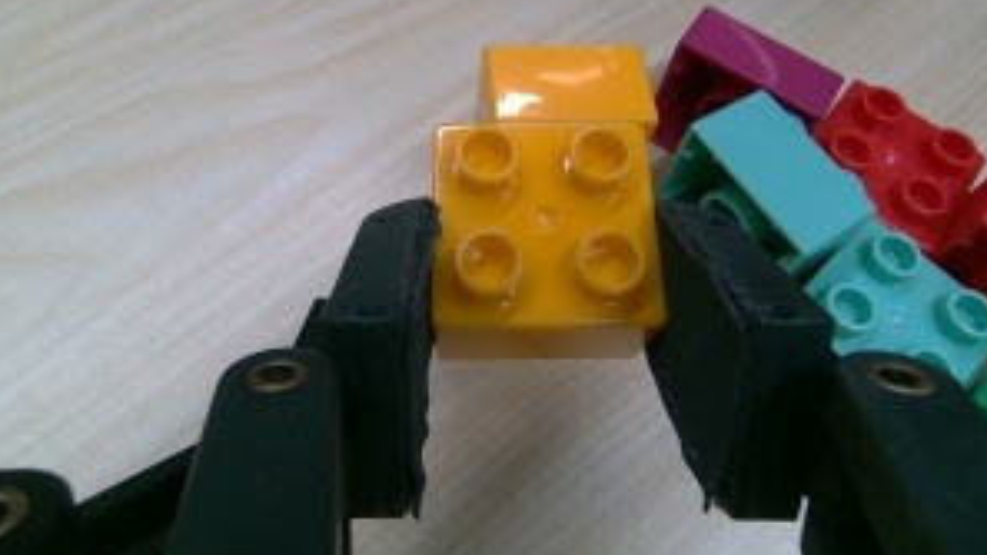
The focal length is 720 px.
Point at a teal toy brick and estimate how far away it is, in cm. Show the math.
Position in the image: (752, 167)
Edge pixels: (694, 122), (826, 254)
Apparent span = √((826 − 694)² + (254 − 122)²) = 187 px
Physical span ≈ 3.3 cm
Distance = focal length × physical span ÷ apparent span = 720 × 3.3 ÷ 187 = 12.7 cm
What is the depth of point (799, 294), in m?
0.08
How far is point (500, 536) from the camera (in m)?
0.13
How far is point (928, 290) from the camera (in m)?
0.13
